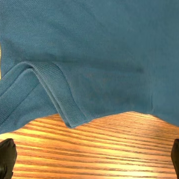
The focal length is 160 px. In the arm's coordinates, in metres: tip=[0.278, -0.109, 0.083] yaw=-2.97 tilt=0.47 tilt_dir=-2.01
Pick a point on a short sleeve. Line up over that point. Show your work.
Short sleeve: pixel (21, 100)
Going straight down, the gripper lands at: (73, 116)
Error right in the picture ≈ -0.052 m
Error up in the picture ≈ 0.017 m
Picture right, in the arm's axes = (cos(yaw), sin(yaw)) = (cos(-2.97), sin(-2.97)) = (-0.985, -0.171)
Picture up, in the arm's axes = (-sin(yaw), cos(yaw)) = (0.171, -0.985)
Move = error right × picture right + error up × picture up = -0.052 × (-0.985, -0.171) + 0.017 × (0.171, -0.985) = (0.054, -0.008) m
Target = tip + move = (0.278, -0.109) + (0.054, -0.008) = (0.332, -0.117) m
Distance to move = √(0.054² + (-0.008)²) = 0.055 m
Lined up to begin with (within 0.02 m)? 0.055 ≥ 0.02, so no
